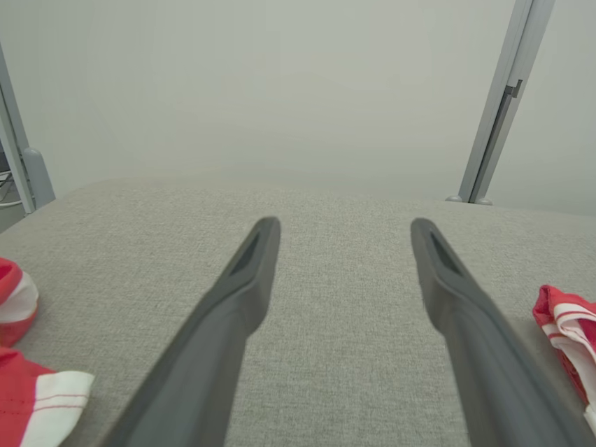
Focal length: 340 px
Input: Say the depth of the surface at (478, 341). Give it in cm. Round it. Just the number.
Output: 6
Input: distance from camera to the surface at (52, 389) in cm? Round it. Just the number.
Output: 18
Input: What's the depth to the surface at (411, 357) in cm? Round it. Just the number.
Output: 23
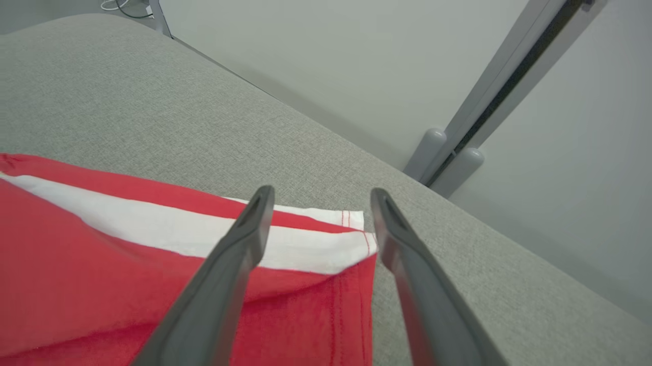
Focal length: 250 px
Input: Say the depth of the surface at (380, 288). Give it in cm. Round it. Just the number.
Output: 18
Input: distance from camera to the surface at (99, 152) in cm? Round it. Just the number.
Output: 20
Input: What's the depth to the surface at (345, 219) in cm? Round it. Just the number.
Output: 20
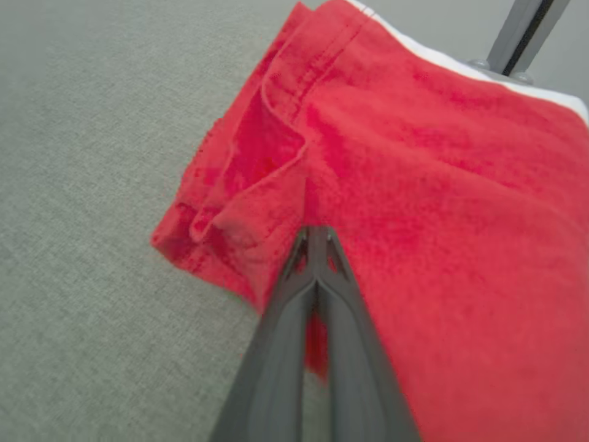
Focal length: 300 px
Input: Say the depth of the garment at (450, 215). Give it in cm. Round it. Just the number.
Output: 9
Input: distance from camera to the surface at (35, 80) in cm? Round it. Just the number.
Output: 22
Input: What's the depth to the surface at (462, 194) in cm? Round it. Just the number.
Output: 10
